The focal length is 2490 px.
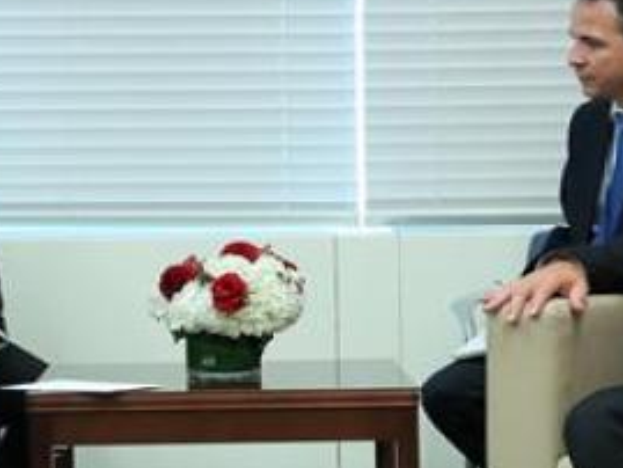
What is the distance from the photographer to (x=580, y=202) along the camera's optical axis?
5.26 meters

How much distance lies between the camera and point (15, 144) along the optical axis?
5858 millimetres

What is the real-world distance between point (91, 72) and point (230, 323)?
4.02ft

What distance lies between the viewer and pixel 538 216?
592 cm

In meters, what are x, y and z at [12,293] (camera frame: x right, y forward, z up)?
(-0.70, 5.80, -0.14)

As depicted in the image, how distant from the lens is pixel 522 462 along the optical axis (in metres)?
4.34

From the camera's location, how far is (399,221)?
19.4ft

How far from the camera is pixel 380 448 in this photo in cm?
517

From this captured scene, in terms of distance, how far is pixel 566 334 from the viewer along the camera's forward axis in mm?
4360

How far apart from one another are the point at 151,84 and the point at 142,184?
0.24 m

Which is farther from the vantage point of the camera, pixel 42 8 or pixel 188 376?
pixel 42 8

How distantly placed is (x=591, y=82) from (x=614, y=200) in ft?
0.85

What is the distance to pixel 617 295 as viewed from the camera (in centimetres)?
455

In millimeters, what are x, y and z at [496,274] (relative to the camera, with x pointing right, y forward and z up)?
(433, 5833, -95)

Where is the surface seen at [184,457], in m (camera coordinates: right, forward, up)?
(-0.30, 5.92, -0.53)

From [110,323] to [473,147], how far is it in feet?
3.12

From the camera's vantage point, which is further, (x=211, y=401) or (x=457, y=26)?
(x=457, y=26)

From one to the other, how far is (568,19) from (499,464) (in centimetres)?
173

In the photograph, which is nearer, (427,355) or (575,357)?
(575,357)

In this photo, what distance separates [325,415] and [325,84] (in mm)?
1459

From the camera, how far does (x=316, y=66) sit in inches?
232
